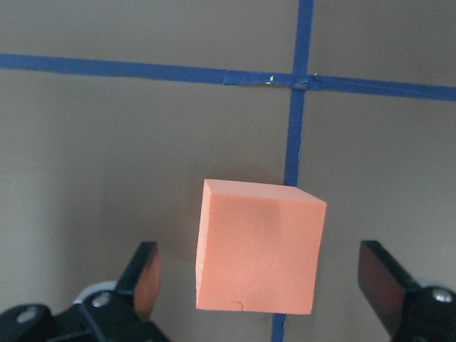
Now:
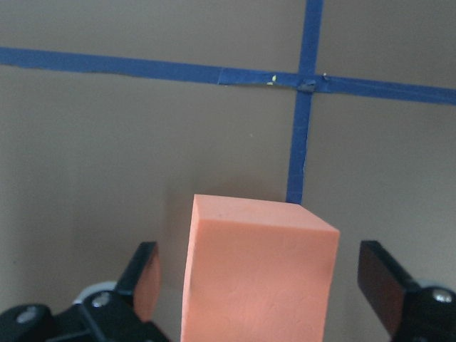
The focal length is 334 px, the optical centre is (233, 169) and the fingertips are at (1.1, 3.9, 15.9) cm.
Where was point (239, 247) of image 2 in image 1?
[243, 216]
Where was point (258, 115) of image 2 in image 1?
[259, 110]
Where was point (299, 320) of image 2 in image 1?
[294, 276]
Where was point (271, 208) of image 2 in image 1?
[270, 188]
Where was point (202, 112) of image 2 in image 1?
[210, 108]
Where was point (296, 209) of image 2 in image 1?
[291, 189]
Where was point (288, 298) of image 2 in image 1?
[284, 258]
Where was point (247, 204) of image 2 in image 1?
[250, 185]
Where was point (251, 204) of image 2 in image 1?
[253, 186]
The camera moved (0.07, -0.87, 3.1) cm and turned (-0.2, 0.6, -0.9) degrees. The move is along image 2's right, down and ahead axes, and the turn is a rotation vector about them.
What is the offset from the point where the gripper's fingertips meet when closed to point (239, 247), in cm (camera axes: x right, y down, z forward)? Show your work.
Same point in image 1: (243, 216)
Lens distortion: small
With the camera's turn undone = (243, 216) rotated by (0.2, -0.6, 0.9) degrees = (239, 215)
Parallax in y = 215 - 247 = -32 px
Pixels from centre = 215 - 169 = 46 px
Depth = (focal length × move down - pixels from centre × move ahead) / parallax = (334 × (-0.87) - 46 × 3.1) / (-32) = (-290.58 - 142.6) / (-32) = -433.18 / (-32) = 13.5 cm
Right of the camera = (x - centre x) × depth / focal length = (239 - 233) × 13.5 / 334 = 0.2 cm
Down from the camera = (y - centre y) × depth / focal length = (247 - 169) × 13.5 / 334 = 3.2 cm
From the fingertips = (right, down, depth) - fingertips = (0.2, 3.2, 13.5) - (1.1, 3.9, 15.9) = (-0.9, -0.7, -2.4) cm
Between the fingers? maybe
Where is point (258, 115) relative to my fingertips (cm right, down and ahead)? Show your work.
Same point in image 1: (259, 110)
Lens distortion: small
With the camera's turn undone = (259, 110) rotated by (0.2, -0.6, 0.9) degrees = (256, 109)
Parallax in y = 109 - 115 = -6 px, too small to triangulate
Depth by eye ≈ 19.3 cm
Right of the camera = (x - centre x) × depth / focal length = (258 - 233) × 19.3 / 334 = 1.4 cm
Down from the camera = (y - centre y) × depth / focal length = (115 - 169) × 19.3 / 334 = -3.1 cm
From the fingertips = (right, down, depth) - fingertips = (1.4, -3.1, 19.3) - (1.1, 3.9, 15.9) = (0.3, -7.0, 3.4) cm
Between the fingers? no
